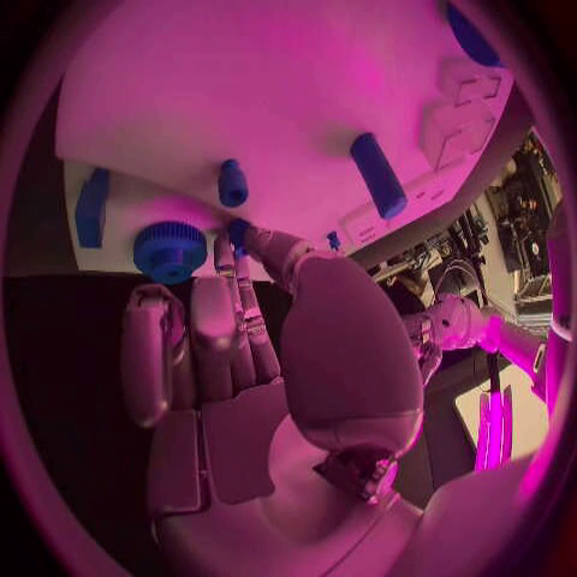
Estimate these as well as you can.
<question>Quick one: depth of the surface at x=233, y=227?
1. 52.3 cm 2. 11.4 cm 3. 24.4 cm</question>
<answer>2</answer>
<question>From where the camera sits, does the blue gear located at x=170, y=251 lie nearer than the short blue peg located at x=231, y=183?
1. Yes 2. No</question>
<answer>2</answer>
<question>What's the z-distance of the blue cylinder located at x=380, y=174 from the camera?
1. 11.1 cm 2. 6.4 cm 3. 19.3 cm</question>
<answer>2</answer>
<question>Who's closer to the camera, the surface at x=390, y=268 or the surface at x=171, y=261?
1. the surface at x=390, y=268 2. the surface at x=171, y=261</question>
<answer>2</answer>
<question>Can you tell how far the surface at x=335, y=126 is from the camera?
1. 6.1 cm 2. 12.5 cm</question>
<answer>1</answer>
<question>Which of the two, the surface at x=190, y=132 or the surface at x=165, y=275, is further from the camera?
1. the surface at x=190, y=132 2. the surface at x=165, y=275</question>
<answer>2</answer>
<question>At what distance from the camera does the surface at x=397, y=161 appear?
1. 18.4 cm 2. 62.4 cm 3. 33.9 cm 4. 10.0 cm</question>
<answer>4</answer>
